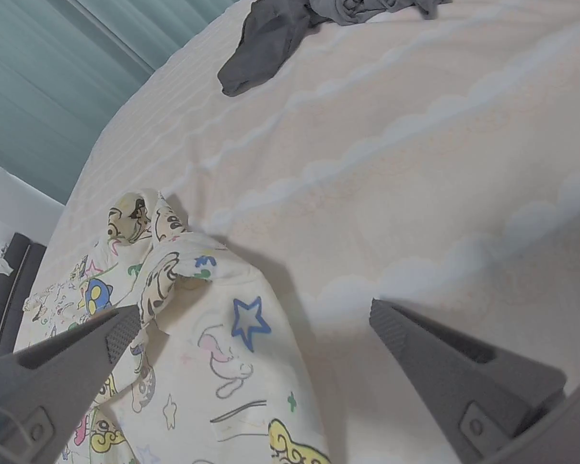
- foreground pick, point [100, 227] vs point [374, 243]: point [374, 243]
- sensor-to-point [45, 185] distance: 147 centimetres
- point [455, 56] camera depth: 13 centimetres
